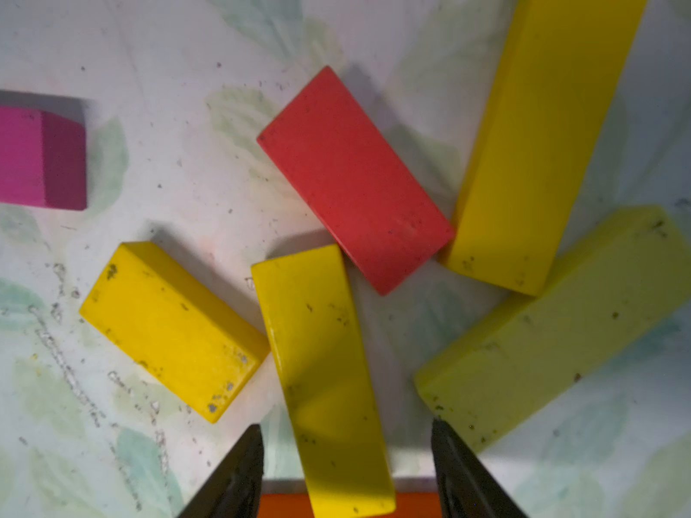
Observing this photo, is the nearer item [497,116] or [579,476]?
[497,116]

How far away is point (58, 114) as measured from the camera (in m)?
0.103

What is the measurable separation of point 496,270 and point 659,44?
0.083 metres

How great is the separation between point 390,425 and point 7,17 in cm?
19.3

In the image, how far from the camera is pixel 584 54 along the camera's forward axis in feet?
0.265

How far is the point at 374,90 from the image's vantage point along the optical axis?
9.8 centimetres

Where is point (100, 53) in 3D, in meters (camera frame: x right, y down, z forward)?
(-0.085, -0.066, 0.100)

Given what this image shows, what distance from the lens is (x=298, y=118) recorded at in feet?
0.282

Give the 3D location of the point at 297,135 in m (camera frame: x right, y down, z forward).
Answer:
(-0.014, -0.034, 0.086)

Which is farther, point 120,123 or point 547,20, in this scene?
point 120,123

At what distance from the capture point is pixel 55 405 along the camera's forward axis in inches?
4.58

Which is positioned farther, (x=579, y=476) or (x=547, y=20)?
(x=579, y=476)

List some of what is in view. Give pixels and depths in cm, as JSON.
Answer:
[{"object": "short red block", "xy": [354, 179], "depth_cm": 8.7}, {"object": "short yellow block", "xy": [173, 329], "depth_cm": 9.6}, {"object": "long pale lime block", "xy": [559, 322], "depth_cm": 9.1}, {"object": "long yellow block", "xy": [321, 372], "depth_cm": 9.6}]

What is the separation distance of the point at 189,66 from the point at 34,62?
0.056 meters

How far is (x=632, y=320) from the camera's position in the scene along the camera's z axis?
9.0cm

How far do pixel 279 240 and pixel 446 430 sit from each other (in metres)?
0.078

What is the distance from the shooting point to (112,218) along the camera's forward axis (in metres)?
0.106

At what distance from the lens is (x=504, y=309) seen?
0.100 m
